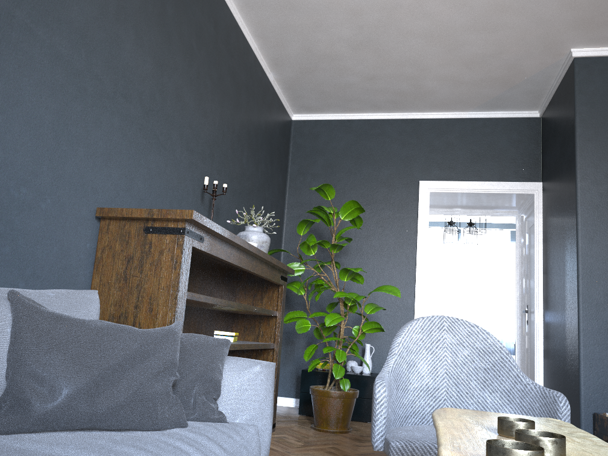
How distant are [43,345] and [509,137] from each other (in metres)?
4.91

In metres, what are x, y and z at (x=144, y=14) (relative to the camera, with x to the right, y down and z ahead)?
(-0.80, -1.07, 2.70)

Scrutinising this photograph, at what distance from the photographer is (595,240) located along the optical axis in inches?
151

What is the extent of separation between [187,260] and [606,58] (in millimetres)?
3638

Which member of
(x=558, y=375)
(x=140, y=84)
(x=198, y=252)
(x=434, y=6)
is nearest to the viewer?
(x=140, y=84)

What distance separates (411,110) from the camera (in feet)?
17.8

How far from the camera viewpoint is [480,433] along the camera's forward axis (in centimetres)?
96

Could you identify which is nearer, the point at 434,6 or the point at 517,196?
the point at 434,6

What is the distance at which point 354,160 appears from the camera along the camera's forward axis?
5.53 m

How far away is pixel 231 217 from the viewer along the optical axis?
401 centimetres

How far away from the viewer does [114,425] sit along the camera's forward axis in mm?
1314

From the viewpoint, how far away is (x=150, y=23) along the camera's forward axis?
276 cm

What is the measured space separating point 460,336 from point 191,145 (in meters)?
2.01

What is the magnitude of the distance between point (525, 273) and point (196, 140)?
403cm

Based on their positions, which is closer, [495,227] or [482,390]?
[482,390]

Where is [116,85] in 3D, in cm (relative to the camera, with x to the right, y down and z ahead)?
(-86, -65, 247)

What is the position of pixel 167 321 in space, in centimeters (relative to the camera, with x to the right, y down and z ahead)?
(-56, 38, 218)

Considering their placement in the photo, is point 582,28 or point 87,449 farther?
point 582,28

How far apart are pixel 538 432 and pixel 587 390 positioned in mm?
3329

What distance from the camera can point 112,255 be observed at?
90.3 inches

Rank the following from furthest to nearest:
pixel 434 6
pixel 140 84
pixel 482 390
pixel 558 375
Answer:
pixel 558 375 > pixel 434 6 > pixel 140 84 > pixel 482 390

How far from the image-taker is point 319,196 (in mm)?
5527

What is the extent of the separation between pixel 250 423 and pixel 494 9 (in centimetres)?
328
